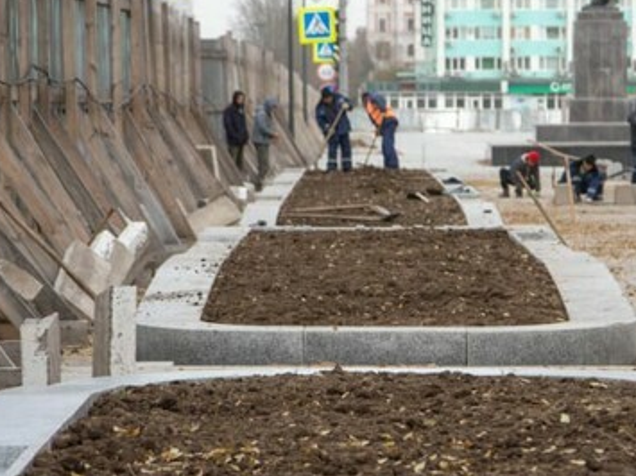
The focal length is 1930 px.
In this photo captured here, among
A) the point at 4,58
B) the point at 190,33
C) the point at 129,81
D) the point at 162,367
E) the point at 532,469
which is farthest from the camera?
the point at 190,33

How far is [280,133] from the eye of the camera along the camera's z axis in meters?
41.6

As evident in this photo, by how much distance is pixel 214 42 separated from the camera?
1406 inches

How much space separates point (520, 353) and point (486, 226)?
26.4 ft

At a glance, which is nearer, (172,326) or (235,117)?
(172,326)

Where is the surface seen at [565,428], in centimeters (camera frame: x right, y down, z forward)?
(93, 72, 721)

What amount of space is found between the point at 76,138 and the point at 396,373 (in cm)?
1056

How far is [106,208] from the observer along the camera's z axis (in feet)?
57.2

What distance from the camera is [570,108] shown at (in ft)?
159

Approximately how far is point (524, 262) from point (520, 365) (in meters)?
3.88

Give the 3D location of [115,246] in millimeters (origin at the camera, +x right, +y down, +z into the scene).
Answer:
(-1338, 53, 12885)

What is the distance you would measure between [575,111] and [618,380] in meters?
40.3

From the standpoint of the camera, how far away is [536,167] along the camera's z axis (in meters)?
31.6

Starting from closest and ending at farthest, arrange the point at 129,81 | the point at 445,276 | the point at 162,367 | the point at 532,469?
the point at 532,469 < the point at 162,367 < the point at 445,276 < the point at 129,81

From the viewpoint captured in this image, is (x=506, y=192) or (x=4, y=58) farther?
(x=506, y=192)

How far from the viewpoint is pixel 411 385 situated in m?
8.29

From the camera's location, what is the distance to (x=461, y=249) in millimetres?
15609

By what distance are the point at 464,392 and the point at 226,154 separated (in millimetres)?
24177

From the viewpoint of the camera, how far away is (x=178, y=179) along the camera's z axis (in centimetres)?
2391

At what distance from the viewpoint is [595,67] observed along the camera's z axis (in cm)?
4798

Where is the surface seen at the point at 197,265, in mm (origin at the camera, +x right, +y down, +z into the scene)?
(-859, 199, 13929)

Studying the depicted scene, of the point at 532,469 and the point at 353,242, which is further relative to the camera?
the point at 353,242

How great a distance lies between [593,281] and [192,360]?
11.2ft
